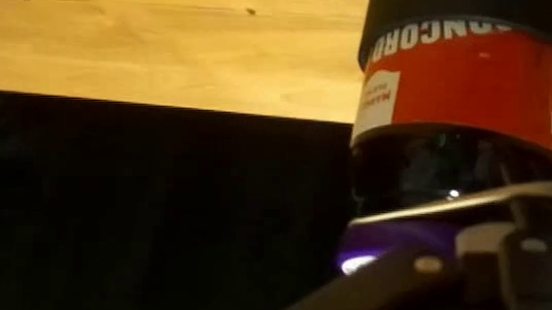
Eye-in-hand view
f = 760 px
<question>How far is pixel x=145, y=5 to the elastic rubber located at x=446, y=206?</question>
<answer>0.27 metres</answer>
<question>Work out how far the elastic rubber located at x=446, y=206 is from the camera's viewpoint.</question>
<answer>0.19 metres</answer>
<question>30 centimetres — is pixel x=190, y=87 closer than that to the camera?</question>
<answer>no</answer>
